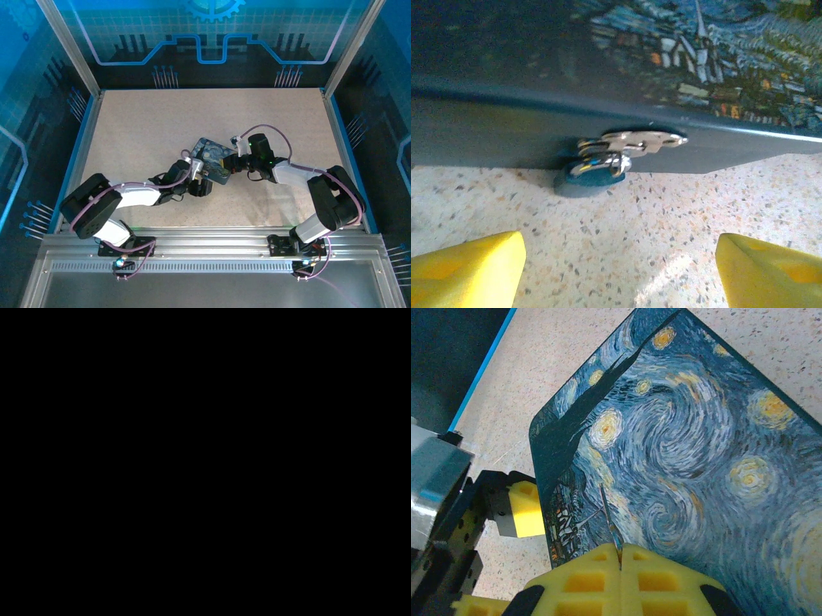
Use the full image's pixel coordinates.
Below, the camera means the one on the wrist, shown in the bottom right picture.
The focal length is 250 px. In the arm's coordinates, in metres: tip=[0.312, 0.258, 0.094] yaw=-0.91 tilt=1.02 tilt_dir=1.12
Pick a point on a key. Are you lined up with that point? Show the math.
Key: pixel (609, 520)
Where the gripper would land if lowered straight down: (639, 559)
Offset right in the picture ~ -0.015 m
Offset up in the picture ~ 0.018 m
Picture right, in the arm's axes = (cos(yaw), sin(yaw)) = (cos(-0.91), sin(-0.91)) = (0.614, -0.790)
Picture up, in the arm's axes = (-sin(yaw), cos(yaw)) = (0.790, 0.614)
Move = offset right * picture right + offset up * picture up = -0.015 * (0.614, -0.790) + 0.018 * (0.790, 0.614) = (0.005, 0.023) m
Goal = tip + move = (0.312, 0.258) + (0.005, 0.023) = (0.317, 0.281) m
Length of the move = sqrt(0.005**2 + 0.023**2) = 0.024 m
Lined up (within 0.02 m)? 0.024 >= 0.02, so no
